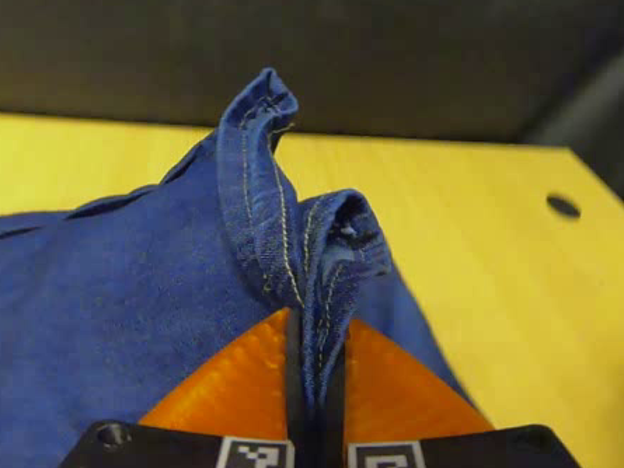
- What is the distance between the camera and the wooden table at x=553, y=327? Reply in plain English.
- The estimated depth of the wooden table at x=553, y=327 from the camera is 346mm.
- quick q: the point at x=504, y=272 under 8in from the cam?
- no
